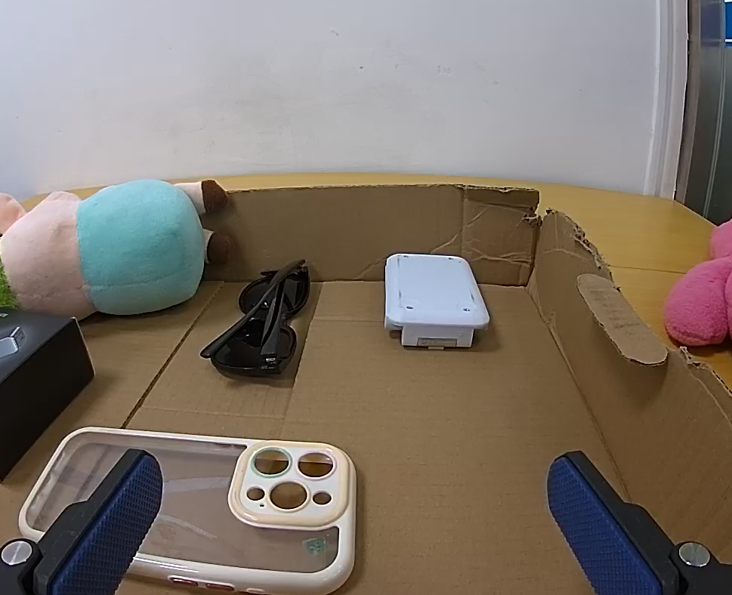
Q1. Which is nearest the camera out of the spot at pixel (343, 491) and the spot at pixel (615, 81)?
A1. the spot at pixel (343, 491)

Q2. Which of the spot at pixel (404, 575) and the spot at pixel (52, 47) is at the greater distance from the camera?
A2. the spot at pixel (52, 47)

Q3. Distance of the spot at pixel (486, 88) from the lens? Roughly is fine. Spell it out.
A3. sixty-six centimetres

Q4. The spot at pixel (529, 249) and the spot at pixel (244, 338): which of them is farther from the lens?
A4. the spot at pixel (529, 249)

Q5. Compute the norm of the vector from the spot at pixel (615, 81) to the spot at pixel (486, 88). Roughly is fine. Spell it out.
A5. twenty-three centimetres

